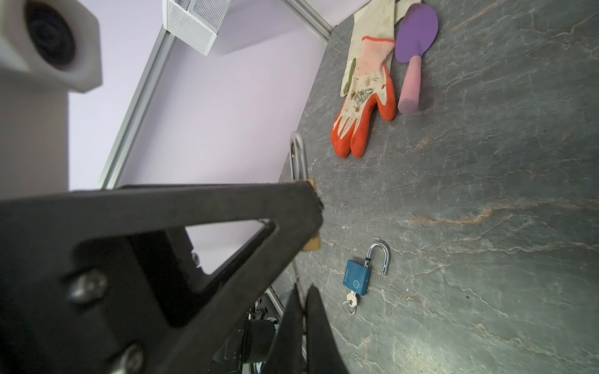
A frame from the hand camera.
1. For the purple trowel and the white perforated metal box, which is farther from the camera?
the white perforated metal box
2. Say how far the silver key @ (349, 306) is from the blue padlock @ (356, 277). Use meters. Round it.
0.05m
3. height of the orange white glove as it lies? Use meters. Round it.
0.04m
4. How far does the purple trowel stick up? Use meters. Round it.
0.04m
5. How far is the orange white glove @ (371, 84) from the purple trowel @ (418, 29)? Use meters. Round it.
0.10m
